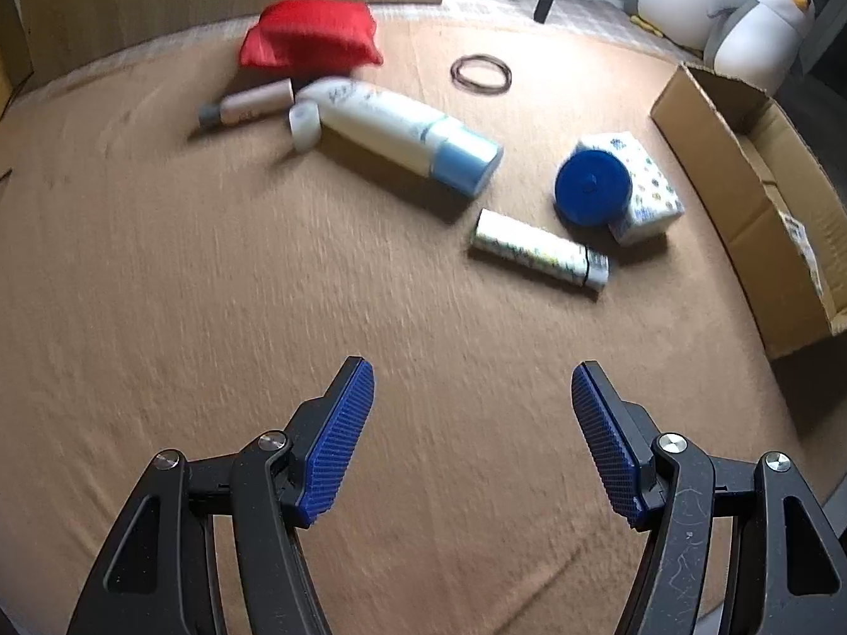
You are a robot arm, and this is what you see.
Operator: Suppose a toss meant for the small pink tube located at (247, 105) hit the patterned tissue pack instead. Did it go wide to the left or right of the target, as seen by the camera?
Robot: Right.
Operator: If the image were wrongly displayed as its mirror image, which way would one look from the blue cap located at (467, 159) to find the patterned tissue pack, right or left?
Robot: Left.
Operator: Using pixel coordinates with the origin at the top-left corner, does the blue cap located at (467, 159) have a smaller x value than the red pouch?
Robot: No.
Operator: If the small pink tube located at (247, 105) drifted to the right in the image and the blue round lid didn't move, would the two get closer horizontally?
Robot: Yes.
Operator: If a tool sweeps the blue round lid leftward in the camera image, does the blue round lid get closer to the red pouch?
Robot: Yes.
